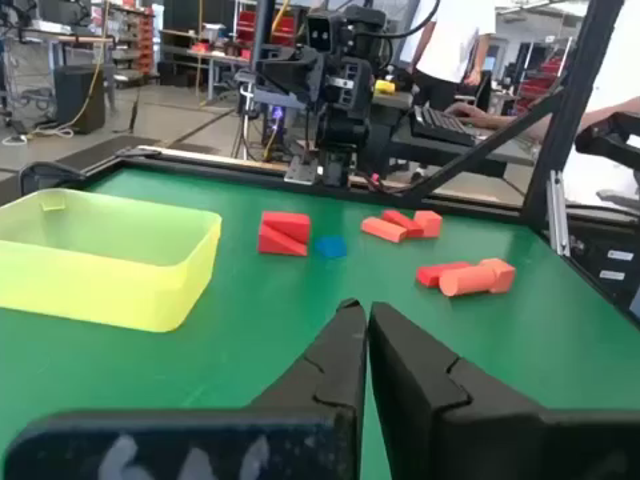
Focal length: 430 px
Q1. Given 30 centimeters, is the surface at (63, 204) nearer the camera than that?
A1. No

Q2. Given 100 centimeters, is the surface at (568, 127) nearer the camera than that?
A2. Yes

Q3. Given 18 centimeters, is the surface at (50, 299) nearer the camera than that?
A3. No

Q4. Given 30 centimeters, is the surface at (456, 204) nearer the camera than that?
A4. No

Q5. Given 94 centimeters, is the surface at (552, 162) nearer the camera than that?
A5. Yes

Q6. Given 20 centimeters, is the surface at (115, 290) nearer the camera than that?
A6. No

